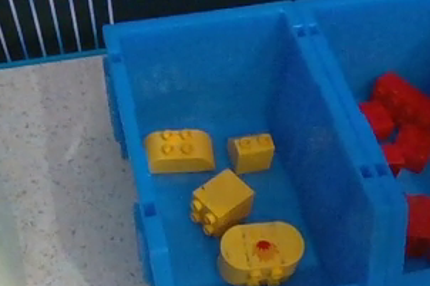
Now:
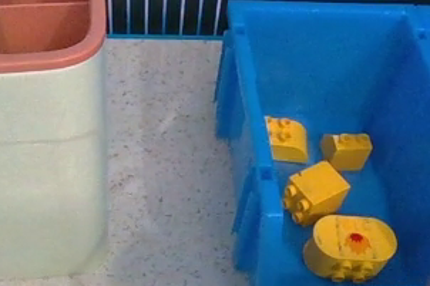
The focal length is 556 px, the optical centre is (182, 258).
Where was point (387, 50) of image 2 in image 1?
[273, 48]
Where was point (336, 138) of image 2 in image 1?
[237, 143]
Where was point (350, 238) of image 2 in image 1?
[258, 246]
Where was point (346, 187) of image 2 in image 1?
[250, 193]
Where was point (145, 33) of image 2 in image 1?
[44, 56]
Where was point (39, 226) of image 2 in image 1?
out of view
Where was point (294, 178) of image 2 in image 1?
[197, 193]
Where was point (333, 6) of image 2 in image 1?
[210, 14]
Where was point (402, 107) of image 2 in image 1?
[293, 105]
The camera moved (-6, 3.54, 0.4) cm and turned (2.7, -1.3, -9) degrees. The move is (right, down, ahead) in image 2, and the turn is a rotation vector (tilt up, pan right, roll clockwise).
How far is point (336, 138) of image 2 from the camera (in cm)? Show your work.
In image 1: (237, 143)
Lens distortion: small
Corrected for the turn = (237, 143) rotated by (-2.7, 1.3, 9) degrees = (264, 181)
Parallax in x = 264 - 336 = -72 px
Pixels from centre = 264 - 182 = 82 px
Depth = (focal length * move right - pixels from centre * move ahead) / parallax = (556 * (-6) - 82 * 0.4) / (-72) = (-3336 - 32.8) / (-72) = -3368.8 / (-72) = 46.8 cm
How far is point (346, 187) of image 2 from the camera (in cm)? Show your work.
In image 1: (250, 193)
Lens distortion: small
Corrected for the turn = (250, 193) rotated by (-2.7, 1.3, 9) degrees = (270, 232)
Parallax in x = 270 - 346 = -76 px
Pixels from centre = 270 - 182 = 88 px
Depth = (focal length * move right - pixels from centre * move ahead) / parallax = (556 * (-6) - 88 * 0.4) / (-76) = (-3336 - 35.2) / (-76) = -3371.2 / (-76) = 44.4 cm
